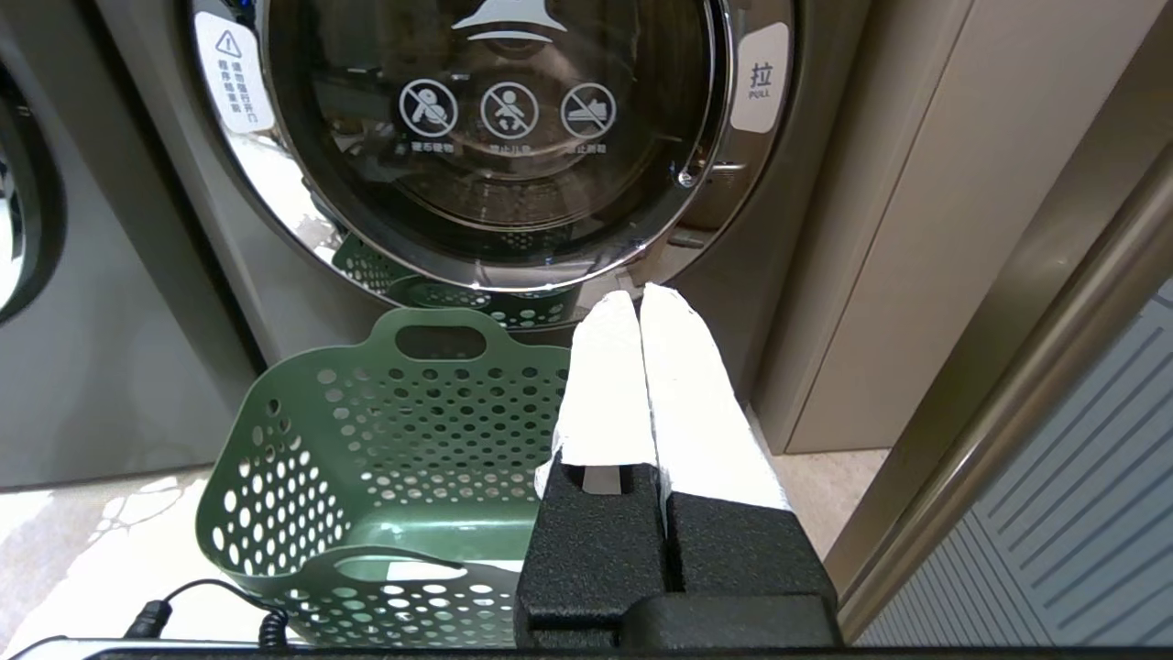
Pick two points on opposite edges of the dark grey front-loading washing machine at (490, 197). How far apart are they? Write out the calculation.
True span ≈ 65.7 cm
Opposite edges: (191, 197), (807, 197)
Apparent span = 807 − 191 = 616 px
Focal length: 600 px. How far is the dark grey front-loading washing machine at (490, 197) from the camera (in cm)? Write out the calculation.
Depth = focal length × true span / apparent span = 600 × 65.7 / 616 = 64.0 cm
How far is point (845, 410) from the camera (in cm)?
88.1
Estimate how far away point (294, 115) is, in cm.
53.5
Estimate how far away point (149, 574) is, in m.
0.78
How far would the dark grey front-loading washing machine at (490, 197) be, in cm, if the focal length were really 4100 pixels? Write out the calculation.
Depth = focal length × true span / apparent span = 4100 × 65.7 / 616 = 437.3 cm
